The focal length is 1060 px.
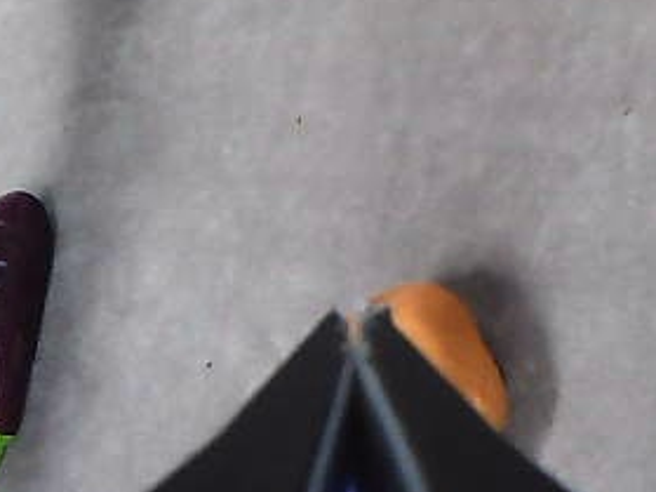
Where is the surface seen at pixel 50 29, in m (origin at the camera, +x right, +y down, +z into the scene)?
(-0.199, -0.155, 0.756)

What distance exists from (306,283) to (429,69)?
12.3 cm

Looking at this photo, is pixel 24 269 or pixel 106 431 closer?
pixel 106 431

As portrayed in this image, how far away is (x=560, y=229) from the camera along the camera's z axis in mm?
445

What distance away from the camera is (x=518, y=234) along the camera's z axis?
18.05 inches

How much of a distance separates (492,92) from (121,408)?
0.276 meters

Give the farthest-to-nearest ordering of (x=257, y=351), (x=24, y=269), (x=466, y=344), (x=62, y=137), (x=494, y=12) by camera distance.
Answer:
(x=62, y=137) → (x=24, y=269) → (x=257, y=351) → (x=494, y=12) → (x=466, y=344)

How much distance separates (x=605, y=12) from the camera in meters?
0.453

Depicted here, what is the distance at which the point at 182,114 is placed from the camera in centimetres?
63.3

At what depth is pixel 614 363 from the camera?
1.366 ft

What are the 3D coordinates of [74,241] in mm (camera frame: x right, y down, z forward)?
(-159, -4, 672)

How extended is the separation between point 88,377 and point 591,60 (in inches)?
13.62

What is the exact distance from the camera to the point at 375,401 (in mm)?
109

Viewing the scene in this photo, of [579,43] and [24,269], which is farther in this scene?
[24,269]

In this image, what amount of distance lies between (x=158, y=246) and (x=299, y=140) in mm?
114

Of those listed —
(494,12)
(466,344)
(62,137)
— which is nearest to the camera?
(466,344)

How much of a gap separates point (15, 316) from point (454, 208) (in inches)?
12.04

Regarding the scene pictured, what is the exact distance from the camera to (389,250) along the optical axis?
0.505 m

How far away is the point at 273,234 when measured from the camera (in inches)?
22.00

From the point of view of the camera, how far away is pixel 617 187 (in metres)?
0.432

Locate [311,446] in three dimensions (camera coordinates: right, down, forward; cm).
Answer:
(-0.1, 1.7, 9.6)

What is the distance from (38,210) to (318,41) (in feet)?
0.739
